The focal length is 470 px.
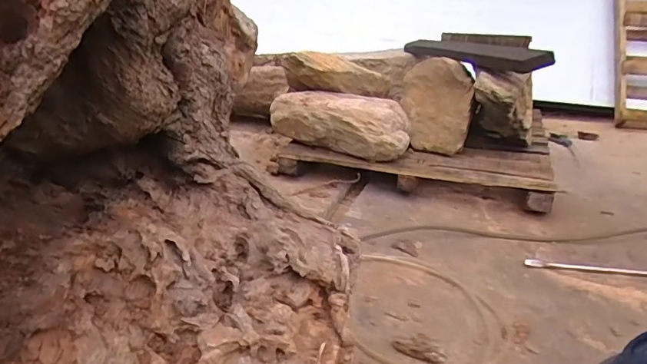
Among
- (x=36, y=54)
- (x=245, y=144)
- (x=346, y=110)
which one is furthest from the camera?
(x=245, y=144)

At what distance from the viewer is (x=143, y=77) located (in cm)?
44.0

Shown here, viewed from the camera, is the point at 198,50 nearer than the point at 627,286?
Yes

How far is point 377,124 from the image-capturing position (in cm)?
153.6

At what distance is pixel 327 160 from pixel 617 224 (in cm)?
92.5

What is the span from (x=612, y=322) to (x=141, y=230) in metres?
1.021

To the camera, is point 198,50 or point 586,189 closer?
point 198,50

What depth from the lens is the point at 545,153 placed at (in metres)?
1.754

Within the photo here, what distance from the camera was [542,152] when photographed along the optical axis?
1750mm

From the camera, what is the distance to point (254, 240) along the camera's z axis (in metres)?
0.603

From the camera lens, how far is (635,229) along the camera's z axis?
1.366 m

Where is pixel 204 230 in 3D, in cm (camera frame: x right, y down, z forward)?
(-14.0, 5.7, 54.9)

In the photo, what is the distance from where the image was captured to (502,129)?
1.688 meters

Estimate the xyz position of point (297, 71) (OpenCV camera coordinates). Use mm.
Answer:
(-98, -418, 1773)

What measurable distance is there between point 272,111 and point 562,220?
1.066 meters

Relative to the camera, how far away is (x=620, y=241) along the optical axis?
132.1 centimetres

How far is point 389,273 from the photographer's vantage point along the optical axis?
1175mm

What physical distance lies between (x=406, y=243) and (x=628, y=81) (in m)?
1.910

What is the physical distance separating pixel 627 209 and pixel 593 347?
75.6 centimetres

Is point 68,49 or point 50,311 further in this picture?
point 50,311

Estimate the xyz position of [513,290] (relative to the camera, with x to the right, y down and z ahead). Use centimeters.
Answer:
(45.4, 26.0, 111.8)

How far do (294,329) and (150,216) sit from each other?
22.3 cm

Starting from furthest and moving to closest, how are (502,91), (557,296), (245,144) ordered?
(245,144)
(502,91)
(557,296)
